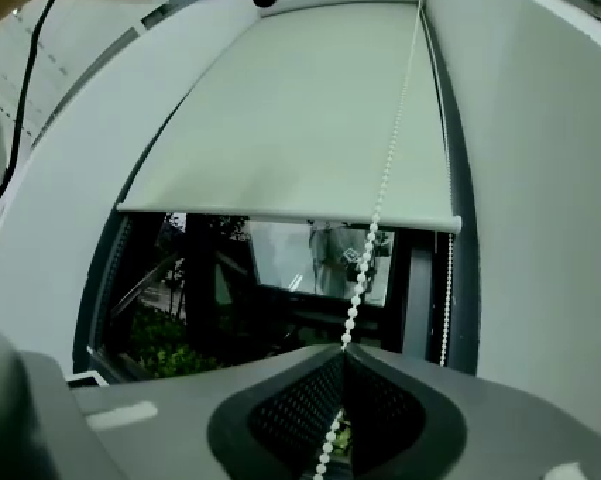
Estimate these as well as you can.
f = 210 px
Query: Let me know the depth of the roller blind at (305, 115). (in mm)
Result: 342 mm
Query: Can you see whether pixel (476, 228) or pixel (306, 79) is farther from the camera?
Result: Pixel (306, 79)
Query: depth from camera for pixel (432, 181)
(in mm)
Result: 237 mm
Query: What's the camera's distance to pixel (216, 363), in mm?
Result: 747 mm
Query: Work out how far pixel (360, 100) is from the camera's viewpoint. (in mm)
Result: 323 mm
